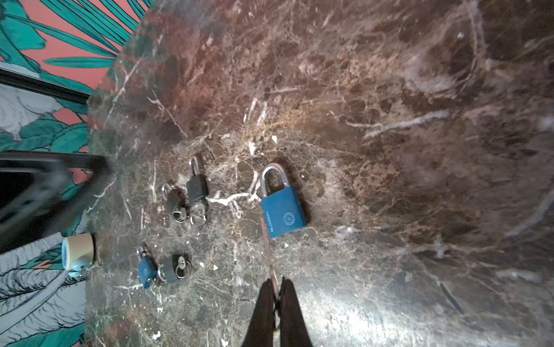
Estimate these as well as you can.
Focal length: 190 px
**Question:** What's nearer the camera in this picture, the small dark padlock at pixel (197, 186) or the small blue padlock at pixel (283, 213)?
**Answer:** The small blue padlock sits closer.

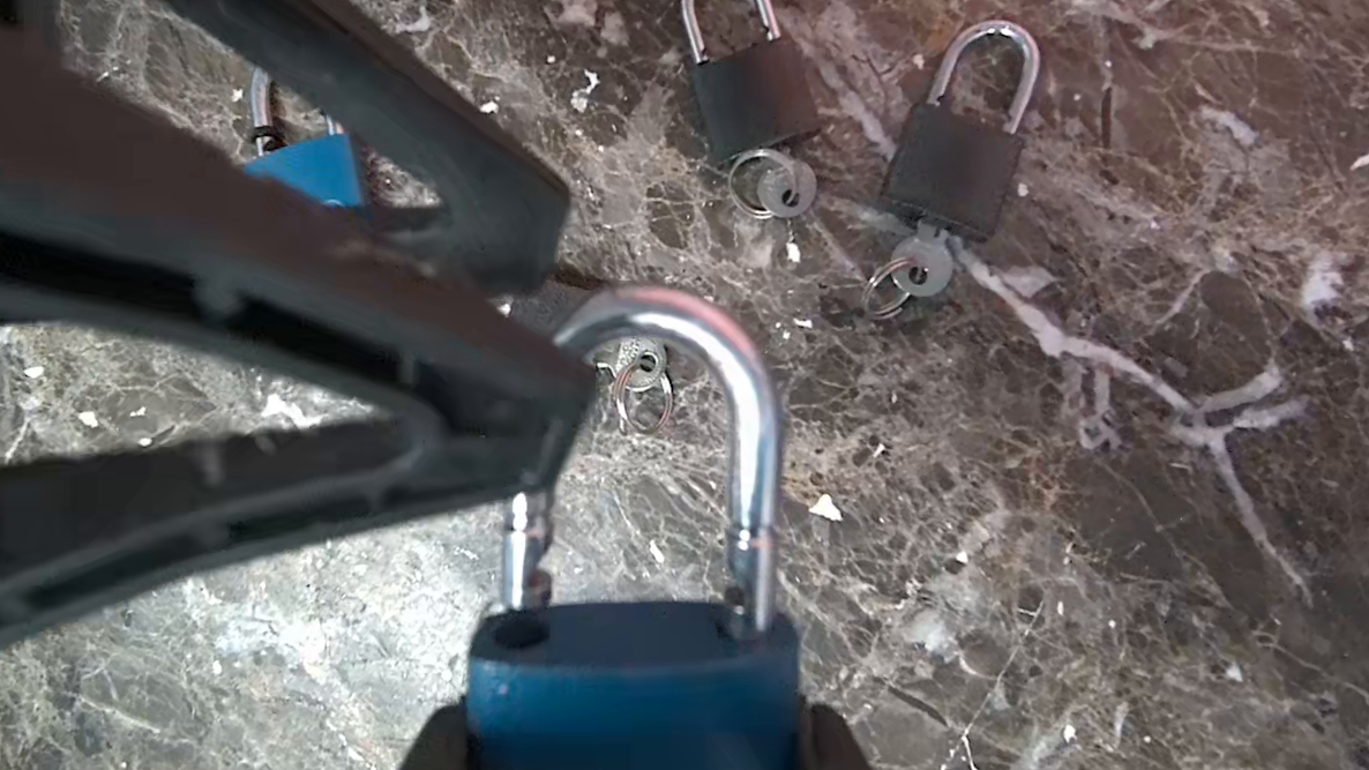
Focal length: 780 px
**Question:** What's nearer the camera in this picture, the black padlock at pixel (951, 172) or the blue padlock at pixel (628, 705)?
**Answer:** The blue padlock sits closer.

